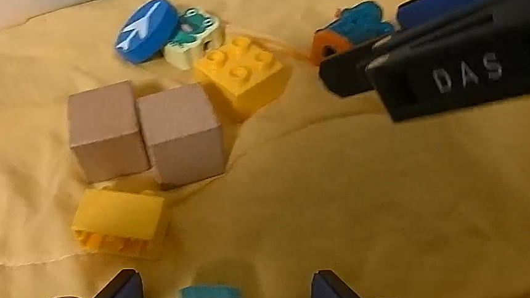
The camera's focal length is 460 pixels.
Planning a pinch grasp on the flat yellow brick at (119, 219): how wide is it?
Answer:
2.3 cm.
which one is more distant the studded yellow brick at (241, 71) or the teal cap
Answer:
The studded yellow brick.
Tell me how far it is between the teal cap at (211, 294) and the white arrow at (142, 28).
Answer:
14.5 cm.
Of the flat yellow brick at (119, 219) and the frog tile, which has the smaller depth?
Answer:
The flat yellow brick.
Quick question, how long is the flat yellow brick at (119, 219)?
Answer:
3.5 cm.
